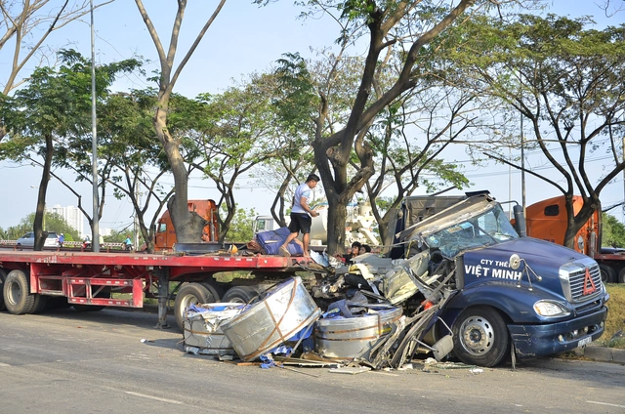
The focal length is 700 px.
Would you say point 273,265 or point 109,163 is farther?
point 109,163

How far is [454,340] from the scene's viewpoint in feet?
30.8

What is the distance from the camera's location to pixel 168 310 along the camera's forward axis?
46.1ft

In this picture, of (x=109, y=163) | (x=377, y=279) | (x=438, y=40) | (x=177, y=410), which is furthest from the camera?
(x=109, y=163)

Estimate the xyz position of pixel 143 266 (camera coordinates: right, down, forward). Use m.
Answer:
(-3.17, 1.10, 13.16)

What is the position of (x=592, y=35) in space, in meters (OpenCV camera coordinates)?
(8.32, -5.10, 20.94)

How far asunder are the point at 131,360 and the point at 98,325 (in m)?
4.64

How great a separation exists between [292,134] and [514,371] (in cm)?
2262

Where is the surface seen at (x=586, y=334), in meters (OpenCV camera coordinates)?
(3.65, 1.70, 9.39)

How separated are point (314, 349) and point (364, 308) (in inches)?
34.7

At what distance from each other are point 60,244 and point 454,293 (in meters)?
30.6

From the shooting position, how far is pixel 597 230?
24.2m

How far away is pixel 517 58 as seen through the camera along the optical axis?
2081 centimetres

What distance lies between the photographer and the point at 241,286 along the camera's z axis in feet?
38.3

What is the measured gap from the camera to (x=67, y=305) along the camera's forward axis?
16.7 m

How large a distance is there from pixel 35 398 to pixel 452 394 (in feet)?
14.3

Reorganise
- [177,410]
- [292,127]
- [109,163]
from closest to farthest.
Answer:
1. [177,410]
2. [292,127]
3. [109,163]

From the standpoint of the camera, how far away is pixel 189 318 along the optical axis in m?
10.3

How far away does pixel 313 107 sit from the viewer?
22734 millimetres

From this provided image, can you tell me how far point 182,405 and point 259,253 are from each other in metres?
5.56

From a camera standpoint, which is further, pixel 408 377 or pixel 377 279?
pixel 377 279

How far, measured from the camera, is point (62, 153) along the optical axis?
33.6m

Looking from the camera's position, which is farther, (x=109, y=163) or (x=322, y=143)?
(x=109, y=163)
